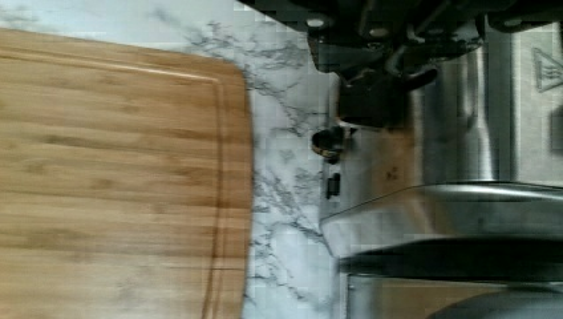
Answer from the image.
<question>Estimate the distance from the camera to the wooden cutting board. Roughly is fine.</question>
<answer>30cm</answer>
